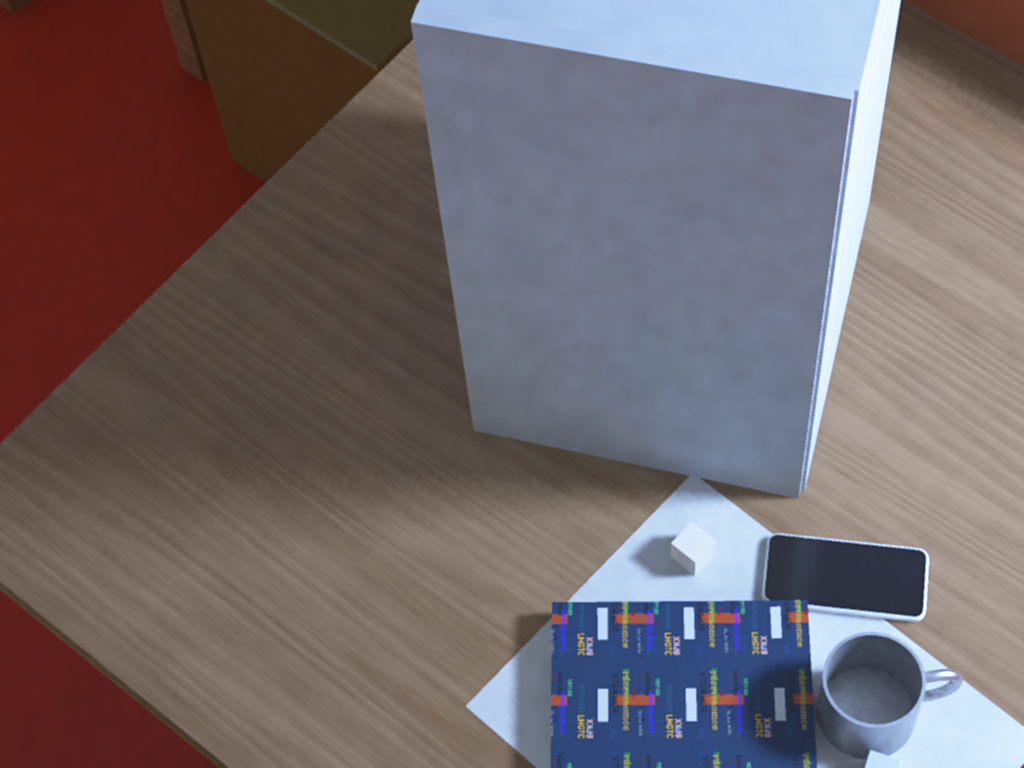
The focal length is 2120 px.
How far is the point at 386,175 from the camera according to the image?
217.2cm

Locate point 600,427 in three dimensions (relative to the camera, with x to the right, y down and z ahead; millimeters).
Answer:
(81, 40, 1945)

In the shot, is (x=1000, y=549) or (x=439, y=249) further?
(x=439, y=249)

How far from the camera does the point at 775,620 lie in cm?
187.7

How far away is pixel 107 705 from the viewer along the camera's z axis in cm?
274.6

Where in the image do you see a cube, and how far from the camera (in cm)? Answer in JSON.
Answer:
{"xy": [693, 548], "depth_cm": 191.2}

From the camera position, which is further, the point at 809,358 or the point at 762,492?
the point at 762,492

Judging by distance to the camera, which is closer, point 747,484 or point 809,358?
point 809,358

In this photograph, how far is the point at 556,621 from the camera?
188.9 cm

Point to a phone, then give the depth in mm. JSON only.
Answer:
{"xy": [847, 576], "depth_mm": 1912}

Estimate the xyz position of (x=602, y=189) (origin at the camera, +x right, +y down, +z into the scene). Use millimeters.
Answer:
(69, -148, 1610)

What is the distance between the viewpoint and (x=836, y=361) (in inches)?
80.04

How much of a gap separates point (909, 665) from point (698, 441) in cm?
27.5

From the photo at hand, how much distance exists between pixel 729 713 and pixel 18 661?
1267 millimetres

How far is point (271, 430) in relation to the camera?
2.031 m

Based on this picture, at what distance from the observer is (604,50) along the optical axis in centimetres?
147.0

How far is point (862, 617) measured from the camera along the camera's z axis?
1901mm

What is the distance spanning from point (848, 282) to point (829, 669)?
38.8cm

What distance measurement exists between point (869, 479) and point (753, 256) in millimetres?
410
